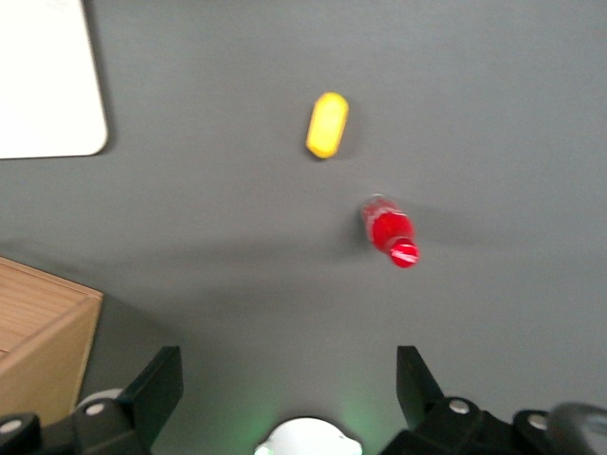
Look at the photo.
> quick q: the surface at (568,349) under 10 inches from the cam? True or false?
false
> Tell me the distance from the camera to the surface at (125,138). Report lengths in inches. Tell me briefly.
About 20.1 inches.
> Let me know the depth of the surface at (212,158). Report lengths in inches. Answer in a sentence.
Its depth is about 20.3 inches.
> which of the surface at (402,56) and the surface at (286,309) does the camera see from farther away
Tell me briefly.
The surface at (286,309), by depth.
